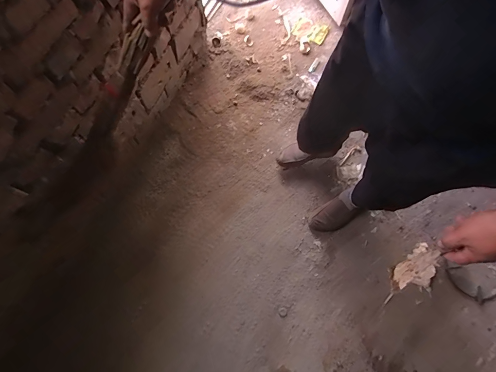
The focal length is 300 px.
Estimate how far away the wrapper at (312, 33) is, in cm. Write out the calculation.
Edge pixels: (293, 26), (326, 37)
True span ≈ 16.4 cm
Span in the image = √((326 − 293)² + (37 − 26)²) = 35 px
Distance = focal length × true span / span in the image = 300 × 16.4 / 35 = 140.6 cm
